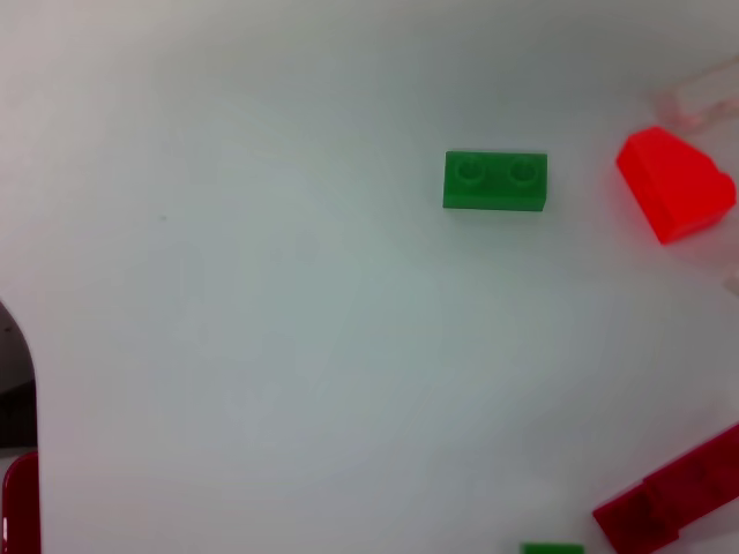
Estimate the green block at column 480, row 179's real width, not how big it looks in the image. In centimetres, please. 1.7 cm
